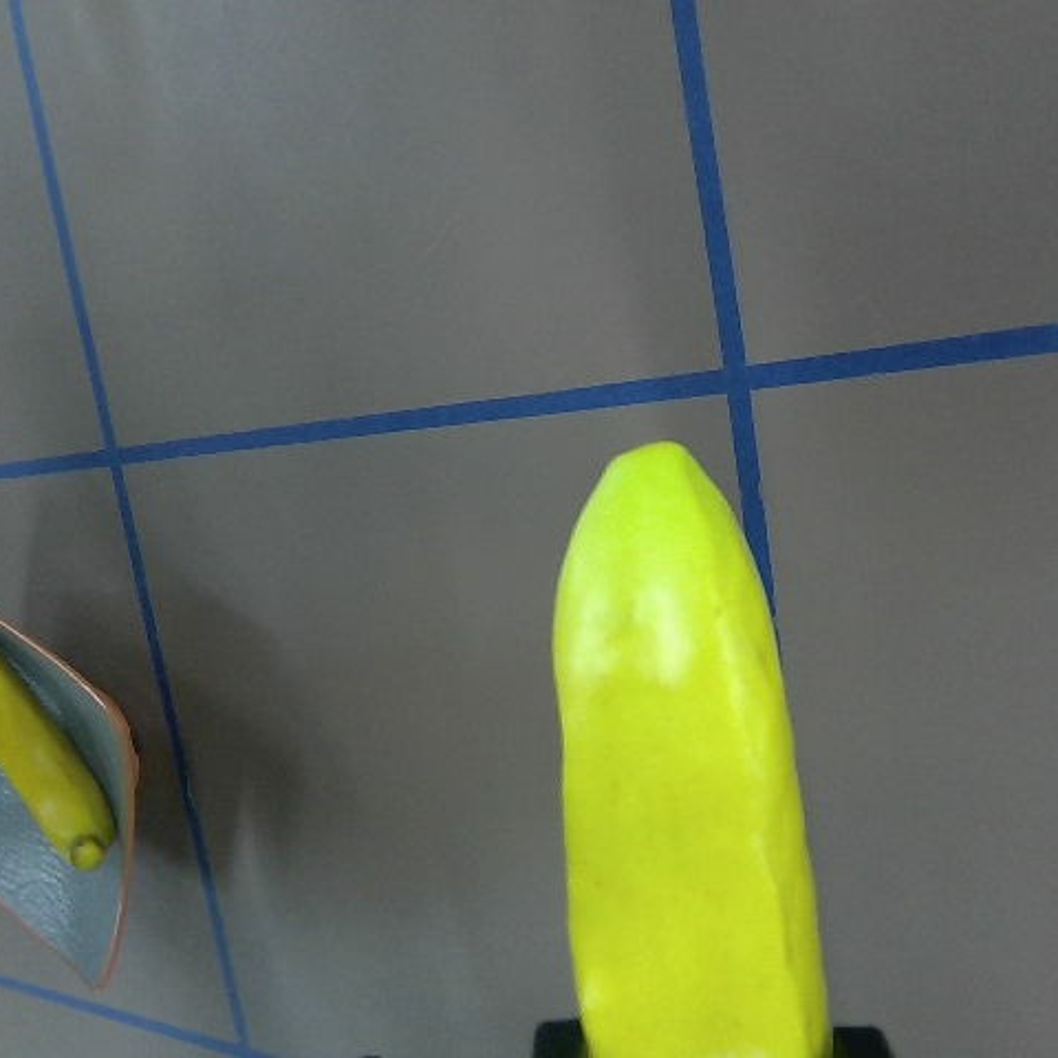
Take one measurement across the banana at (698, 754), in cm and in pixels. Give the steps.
Real size ≈ 3.3 cm
Edge pixels: (562, 769), (792, 744)
Size in the image = √((792 − 562)² + (769 − 744)²) = 231 px
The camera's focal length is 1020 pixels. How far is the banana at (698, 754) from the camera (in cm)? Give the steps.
Distance from the camera = focal length × real size / size in the image = 1020 × 3.3 / 231 = 14.6 cm
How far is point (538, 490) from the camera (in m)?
0.470
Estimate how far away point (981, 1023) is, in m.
0.422
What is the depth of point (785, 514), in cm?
41.6
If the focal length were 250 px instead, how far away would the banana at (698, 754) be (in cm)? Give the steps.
Distance from the camera = focal length × real size / size in the image = 250 × 3.3 / 231 = 3.6 cm
